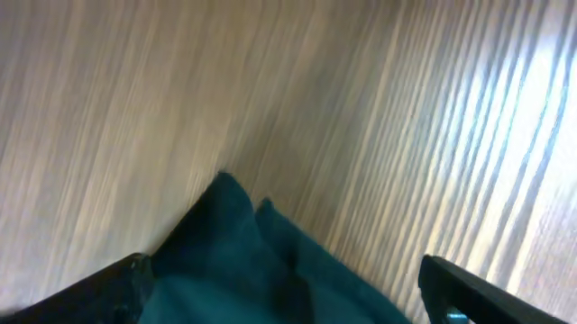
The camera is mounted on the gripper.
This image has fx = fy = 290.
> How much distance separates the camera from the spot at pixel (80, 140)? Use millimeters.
Roughly 303 mm
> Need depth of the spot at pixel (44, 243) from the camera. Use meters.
Roughly 0.314 m
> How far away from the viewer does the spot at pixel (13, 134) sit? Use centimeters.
Roughly 32.1 cm
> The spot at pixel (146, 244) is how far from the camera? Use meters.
Roughly 0.290 m
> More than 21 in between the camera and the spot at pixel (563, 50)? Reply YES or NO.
NO
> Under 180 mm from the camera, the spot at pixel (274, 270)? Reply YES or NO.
NO
